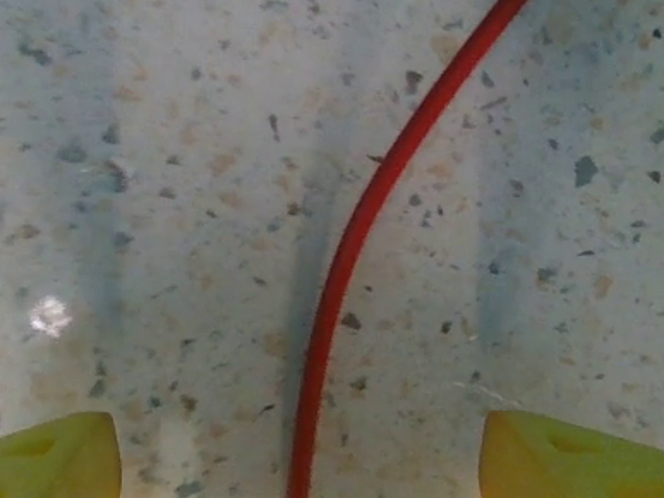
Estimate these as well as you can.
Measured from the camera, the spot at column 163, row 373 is 10 cm away.
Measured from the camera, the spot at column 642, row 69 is 10 cm away.
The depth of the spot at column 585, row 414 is 10 cm.
